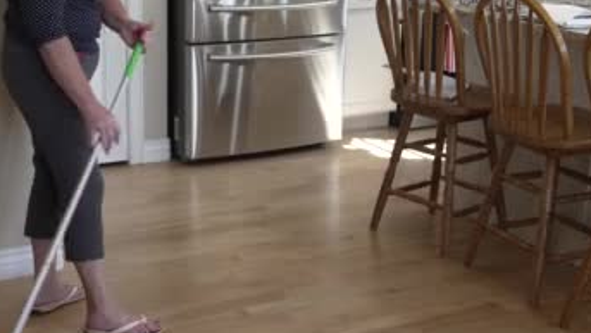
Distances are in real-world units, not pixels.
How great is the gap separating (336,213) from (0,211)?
145 cm

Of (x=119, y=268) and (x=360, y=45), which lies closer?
(x=119, y=268)

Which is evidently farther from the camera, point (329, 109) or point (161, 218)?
point (329, 109)

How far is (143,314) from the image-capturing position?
2.98 m

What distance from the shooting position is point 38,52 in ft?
8.23

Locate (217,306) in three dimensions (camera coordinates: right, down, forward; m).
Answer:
(-0.25, 0.45, 3.08)

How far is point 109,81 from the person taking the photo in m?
4.40

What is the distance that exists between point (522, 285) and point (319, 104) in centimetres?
180

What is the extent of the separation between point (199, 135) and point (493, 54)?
1806 mm

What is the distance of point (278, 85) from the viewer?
15.4ft

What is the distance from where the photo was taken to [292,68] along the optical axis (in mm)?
4712

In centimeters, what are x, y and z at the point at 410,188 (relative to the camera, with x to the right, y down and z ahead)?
(44, 9, 376)

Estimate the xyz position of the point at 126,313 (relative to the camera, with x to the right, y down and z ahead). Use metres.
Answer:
(-0.51, 0.45, 2.92)

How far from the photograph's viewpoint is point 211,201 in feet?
13.4

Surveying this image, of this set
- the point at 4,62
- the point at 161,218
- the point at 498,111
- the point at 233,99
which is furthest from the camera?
the point at 233,99

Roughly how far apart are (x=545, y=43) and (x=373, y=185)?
62.2 inches

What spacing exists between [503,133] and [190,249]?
3.90 feet

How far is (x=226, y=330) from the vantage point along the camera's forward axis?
2.91m

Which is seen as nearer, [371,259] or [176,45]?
[371,259]

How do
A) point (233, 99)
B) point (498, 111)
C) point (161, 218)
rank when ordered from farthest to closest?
point (233, 99) → point (161, 218) → point (498, 111)

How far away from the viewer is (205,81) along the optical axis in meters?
4.51

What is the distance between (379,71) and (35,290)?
342 centimetres

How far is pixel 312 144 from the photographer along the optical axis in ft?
16.1
